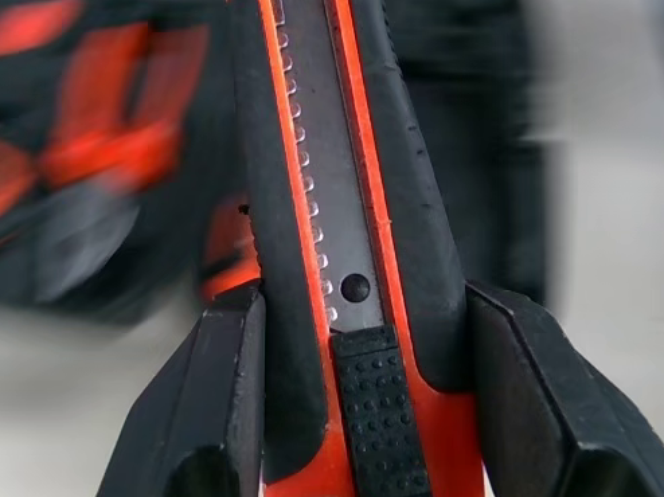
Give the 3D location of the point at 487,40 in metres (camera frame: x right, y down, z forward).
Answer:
(0.073, -0.098, 0.255)

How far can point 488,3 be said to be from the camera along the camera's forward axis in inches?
10.51

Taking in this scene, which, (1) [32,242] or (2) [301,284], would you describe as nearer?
(2) [301,284]

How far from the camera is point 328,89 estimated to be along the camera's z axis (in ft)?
0.34

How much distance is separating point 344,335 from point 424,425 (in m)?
0.02

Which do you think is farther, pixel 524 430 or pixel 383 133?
pixel 383 133

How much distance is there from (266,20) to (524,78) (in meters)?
0.17

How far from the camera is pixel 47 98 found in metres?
0.22

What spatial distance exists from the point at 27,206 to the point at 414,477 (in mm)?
177

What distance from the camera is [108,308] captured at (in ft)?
0.58

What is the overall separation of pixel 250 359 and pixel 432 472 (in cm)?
3.4

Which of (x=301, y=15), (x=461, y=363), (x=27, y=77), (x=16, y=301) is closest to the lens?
(x=461, y=363)

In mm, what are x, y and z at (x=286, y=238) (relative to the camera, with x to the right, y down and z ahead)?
(-8, -2, 95)

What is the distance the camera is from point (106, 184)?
0.20 meters

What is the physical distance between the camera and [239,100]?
0.11 metres

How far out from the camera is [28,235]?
188mm

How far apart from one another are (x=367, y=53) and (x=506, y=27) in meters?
0.18

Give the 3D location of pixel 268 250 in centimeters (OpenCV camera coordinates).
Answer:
(-1.1, 0.0, 9.5)

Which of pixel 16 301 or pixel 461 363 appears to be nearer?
pixel 461 363

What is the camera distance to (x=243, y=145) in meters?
0.10

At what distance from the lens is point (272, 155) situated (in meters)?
0.10

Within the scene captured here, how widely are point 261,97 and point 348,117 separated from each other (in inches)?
0.68

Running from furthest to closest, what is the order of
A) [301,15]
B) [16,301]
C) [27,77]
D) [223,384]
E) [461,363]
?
[27,77] > [16,301] > [301,15] > [461,363] > [223,384]
